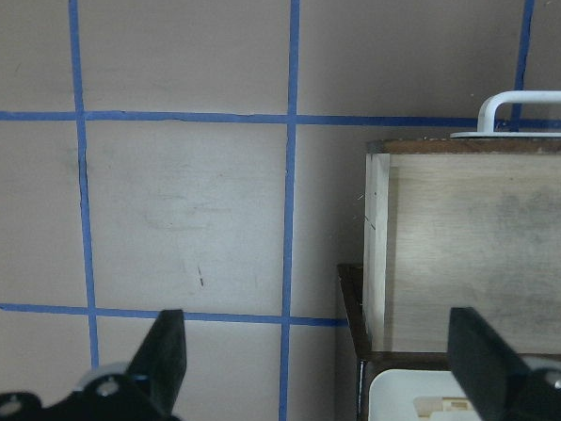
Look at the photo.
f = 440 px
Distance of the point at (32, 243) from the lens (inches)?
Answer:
I'd estimate 20.8 in.
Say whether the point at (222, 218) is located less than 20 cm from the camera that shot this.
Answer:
No
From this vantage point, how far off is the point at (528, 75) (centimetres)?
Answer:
About 45.7 cm.
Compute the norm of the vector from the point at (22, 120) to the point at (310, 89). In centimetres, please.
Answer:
~32.8 cm
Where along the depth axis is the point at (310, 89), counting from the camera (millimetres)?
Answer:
Estimated at 474 mm.
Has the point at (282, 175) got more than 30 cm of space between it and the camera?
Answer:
Yes
